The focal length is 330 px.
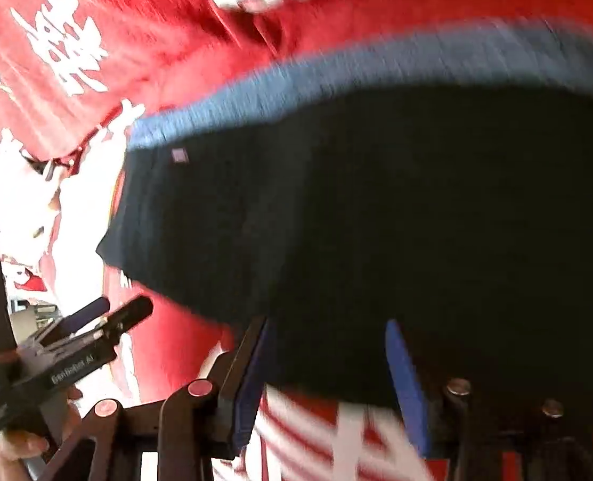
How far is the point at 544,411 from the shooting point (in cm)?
5.7

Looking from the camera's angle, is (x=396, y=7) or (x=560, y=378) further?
(x=396, y=7)

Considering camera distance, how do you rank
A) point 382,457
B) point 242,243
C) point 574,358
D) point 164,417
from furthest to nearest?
point 242,243
point 382,457
point 574,358
point 164,417

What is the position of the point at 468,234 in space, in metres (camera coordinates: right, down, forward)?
(0.079, -0.003, 0.137)

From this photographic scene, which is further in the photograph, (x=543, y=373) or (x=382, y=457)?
(x=382, y=457)

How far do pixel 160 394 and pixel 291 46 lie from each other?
0.41 m

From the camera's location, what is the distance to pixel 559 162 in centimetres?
11.0

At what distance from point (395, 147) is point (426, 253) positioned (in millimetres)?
63

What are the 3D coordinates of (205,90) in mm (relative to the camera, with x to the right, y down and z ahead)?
(-114, -182, 359)

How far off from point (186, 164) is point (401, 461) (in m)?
0.31

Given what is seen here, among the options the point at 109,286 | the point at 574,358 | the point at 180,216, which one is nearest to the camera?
the point at 574,358

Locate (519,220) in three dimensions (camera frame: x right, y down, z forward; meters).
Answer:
(0.099, -0.009, 0.121)

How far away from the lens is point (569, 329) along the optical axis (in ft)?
0.33

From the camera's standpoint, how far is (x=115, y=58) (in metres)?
0.34

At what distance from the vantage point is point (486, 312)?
0.13 metres

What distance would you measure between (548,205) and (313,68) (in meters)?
0.19

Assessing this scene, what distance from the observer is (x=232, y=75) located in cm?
33.6

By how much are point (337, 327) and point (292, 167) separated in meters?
0.11

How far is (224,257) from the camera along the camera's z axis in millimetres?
253

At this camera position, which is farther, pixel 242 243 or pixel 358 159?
pixel 242 243

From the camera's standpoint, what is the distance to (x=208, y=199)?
11.22 inches

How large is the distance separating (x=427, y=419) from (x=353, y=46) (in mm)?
228

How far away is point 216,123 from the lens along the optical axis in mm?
288
